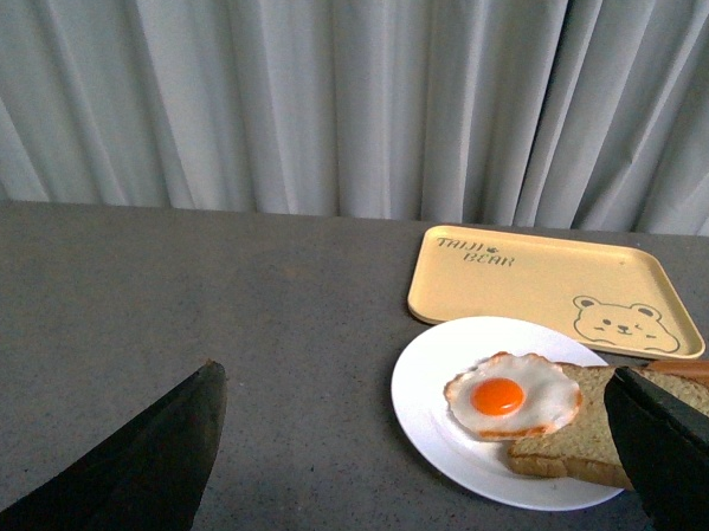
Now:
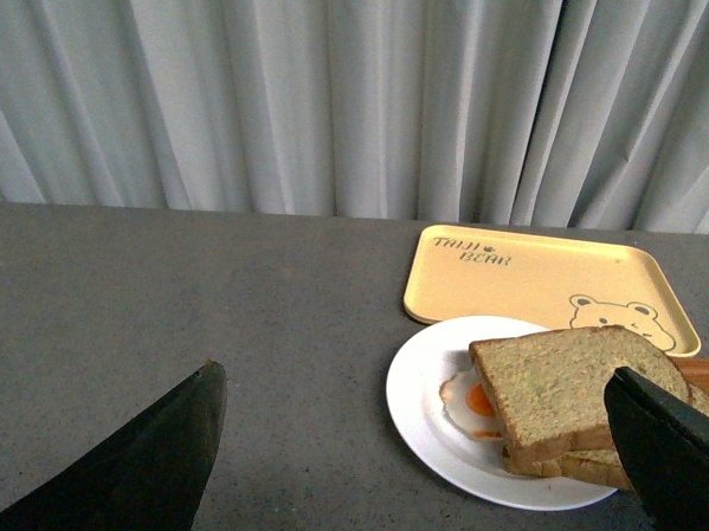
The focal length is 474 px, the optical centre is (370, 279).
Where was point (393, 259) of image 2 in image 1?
[397, 259]
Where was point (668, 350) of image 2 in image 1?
[671, 352]
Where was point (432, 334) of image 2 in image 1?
[436, 334]
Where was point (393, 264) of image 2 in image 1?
[397, 264]
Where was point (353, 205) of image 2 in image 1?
[356, 205]
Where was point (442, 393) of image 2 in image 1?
[446, 393]
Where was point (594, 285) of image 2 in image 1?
[598, 286]
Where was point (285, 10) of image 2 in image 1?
[291, 9]
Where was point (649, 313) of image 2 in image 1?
[652, 315]
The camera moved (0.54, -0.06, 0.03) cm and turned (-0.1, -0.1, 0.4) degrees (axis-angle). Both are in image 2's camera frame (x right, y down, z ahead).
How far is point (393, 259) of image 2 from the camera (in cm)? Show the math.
In image 1: (397, 259)
Lens distortion: small
Corrected for the turn = (397, 259) rotated by (0.1, 0.1, -0.4) degrees = (398, 258)
Shift in x = 398 - 393 = 5 px, too small to triangulate
Depth: about 63.1 cm
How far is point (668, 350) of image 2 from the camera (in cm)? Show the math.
In image 1: (671, 352)
Lens distortion: small
Corrected for the turn = (671, 352) rotated by (0.1, 0.1, -0.4) degrees = (673, 349)
Shift in x = 673 - 668 = 5 px, too small to triangulate
Depth: about 48.1 cm
